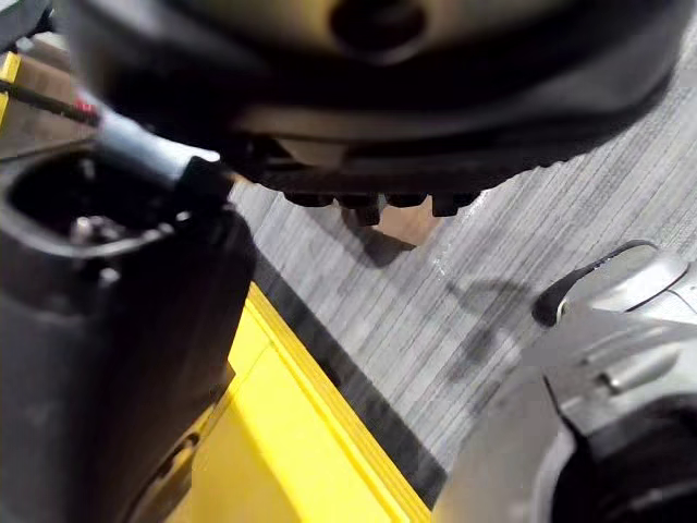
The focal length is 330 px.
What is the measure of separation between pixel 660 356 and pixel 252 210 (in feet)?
3.327

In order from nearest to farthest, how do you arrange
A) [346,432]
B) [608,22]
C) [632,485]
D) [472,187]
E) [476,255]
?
[608,22]
[472,187]
[632,485]
[346,432]
[476,255]

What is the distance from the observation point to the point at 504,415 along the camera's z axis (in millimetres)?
137

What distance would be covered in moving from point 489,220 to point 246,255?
66.2cm

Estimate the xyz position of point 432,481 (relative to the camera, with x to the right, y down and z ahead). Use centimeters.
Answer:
(15.4, 42.1, 65.9)

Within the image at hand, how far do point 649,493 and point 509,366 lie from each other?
1.806 feet

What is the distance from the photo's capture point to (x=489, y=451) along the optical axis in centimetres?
13.0

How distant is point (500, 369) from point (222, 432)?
21.39 inches

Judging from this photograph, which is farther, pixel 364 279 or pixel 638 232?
pixel 364 279

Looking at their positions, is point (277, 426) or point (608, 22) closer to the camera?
point (608, 22)

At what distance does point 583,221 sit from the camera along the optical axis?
575mm

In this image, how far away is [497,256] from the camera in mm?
642

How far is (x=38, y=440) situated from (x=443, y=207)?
0.114 metres

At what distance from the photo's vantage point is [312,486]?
0.525 metres

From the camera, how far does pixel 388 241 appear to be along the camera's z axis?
0.769m

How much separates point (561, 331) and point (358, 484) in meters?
0.412

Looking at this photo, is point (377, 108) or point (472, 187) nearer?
point (377, 108)

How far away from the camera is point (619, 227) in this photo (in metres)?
0.549

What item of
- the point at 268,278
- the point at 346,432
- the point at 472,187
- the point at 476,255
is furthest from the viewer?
the point at 268,278

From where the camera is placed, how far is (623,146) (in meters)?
0.556

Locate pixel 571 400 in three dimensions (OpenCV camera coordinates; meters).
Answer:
(0.083, 0.050, 0.127)

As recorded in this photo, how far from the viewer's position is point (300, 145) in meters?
0.051

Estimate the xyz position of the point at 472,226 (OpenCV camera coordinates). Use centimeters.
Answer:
(23.9, -8.6, 67.5)
